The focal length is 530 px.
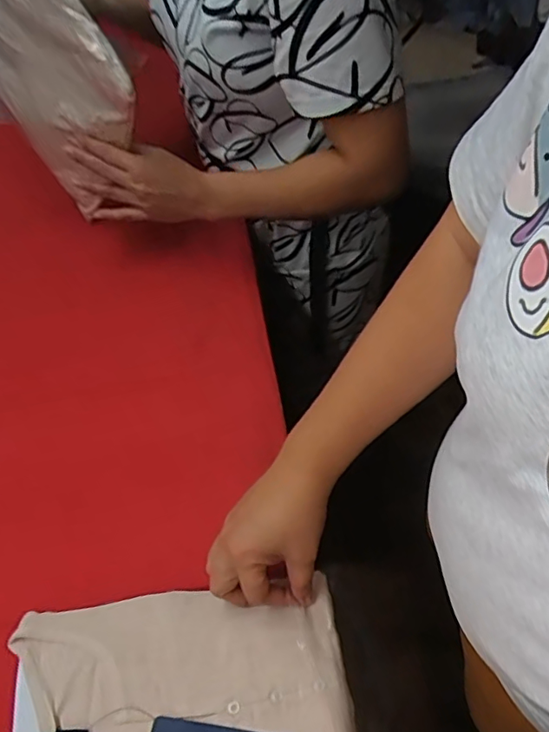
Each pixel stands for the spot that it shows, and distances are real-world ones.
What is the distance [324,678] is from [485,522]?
0.757 ft

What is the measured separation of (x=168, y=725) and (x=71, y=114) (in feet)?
2.168

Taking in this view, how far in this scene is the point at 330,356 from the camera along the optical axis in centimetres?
111.5

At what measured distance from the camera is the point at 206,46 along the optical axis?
0.676 metres

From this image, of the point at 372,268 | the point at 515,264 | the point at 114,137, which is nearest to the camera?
the point at 515,264

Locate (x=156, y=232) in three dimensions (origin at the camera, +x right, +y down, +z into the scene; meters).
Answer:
(-0.135, -0.152, 0.772)

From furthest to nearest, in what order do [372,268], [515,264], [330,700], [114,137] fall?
[372,268] > [114,137] > [330,700] > [515,264]

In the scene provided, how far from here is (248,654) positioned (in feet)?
1.432

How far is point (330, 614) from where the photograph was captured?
0.465m

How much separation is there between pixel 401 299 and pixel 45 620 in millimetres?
408

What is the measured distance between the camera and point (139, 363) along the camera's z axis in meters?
0.688

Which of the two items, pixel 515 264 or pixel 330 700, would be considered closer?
pixel 515 264

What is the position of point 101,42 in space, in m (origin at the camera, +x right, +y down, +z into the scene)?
(-0.152, -0.297, 0.639)

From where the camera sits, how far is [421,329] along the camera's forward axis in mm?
403

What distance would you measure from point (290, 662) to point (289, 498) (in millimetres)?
144

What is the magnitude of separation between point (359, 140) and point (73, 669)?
0.596 metres

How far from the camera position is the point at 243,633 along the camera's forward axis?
45.0cm

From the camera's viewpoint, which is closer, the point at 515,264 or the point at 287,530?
the point at 515,264

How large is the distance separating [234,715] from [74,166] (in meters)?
0.653

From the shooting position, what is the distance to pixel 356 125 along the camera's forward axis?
0.634m

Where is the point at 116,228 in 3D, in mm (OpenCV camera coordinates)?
(-183, -156, 779)

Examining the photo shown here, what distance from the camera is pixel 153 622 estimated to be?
46.7cm
